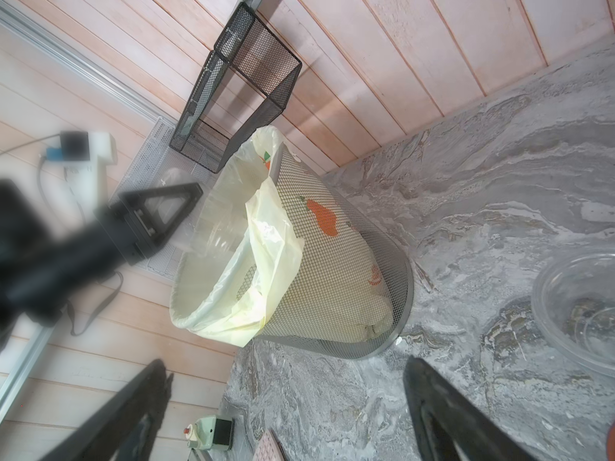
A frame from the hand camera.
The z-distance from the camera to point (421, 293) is 394 millimetres.
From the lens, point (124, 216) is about 243 millimetres away.
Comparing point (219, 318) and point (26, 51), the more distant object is point (26, 51).
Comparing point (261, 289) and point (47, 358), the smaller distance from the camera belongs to point (261, 289).
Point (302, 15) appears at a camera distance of 441 millimetres.
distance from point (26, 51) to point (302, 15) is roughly 692 millimetres
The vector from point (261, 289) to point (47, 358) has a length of 646 millimetres.
